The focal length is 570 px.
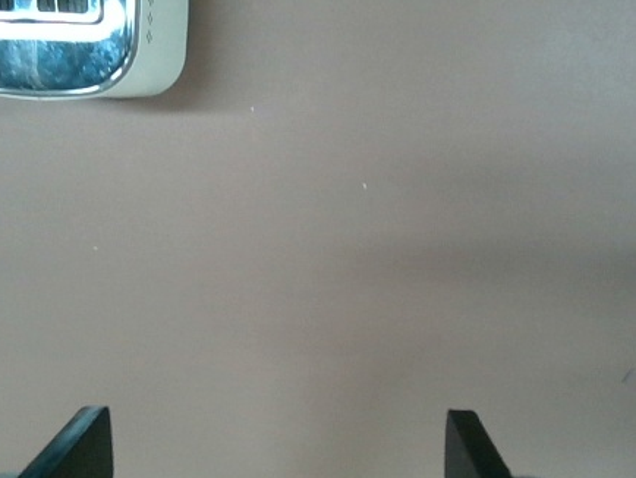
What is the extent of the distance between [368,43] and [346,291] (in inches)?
10.16

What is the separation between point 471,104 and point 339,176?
0.496 ft

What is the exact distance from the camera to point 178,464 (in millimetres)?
673

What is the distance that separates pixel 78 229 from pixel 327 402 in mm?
336

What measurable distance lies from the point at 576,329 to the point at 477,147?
0.235 m

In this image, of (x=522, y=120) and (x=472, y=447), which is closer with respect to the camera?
(x=472, y=447)

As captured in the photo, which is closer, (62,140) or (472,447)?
(472,447)

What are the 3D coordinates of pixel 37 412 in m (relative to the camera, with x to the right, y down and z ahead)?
(-0.327, 0.202, 0.657)

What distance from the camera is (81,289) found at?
62.1 cm

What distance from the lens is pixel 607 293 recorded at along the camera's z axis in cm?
62.0

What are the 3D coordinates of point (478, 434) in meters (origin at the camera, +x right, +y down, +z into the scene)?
(0.038, 0.046, 0.135)

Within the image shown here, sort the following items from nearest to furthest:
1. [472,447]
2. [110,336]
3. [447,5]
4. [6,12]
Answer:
[472,447]
[6,12]
[447,5]
[110,336]

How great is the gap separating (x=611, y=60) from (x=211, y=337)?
19.94 inches

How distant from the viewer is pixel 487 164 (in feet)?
1.921

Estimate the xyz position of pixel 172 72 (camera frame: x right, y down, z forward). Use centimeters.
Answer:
(-13.5, -15.3, 51.9)

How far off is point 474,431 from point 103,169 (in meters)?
0.536

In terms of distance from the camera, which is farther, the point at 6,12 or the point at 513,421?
the point at 513,421

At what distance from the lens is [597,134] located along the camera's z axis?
0.577 meters

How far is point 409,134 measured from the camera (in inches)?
22.77

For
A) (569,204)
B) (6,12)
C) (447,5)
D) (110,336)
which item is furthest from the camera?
(110,336)

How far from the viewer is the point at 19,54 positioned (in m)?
0.398

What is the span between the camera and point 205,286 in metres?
0.620

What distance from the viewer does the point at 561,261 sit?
611mm
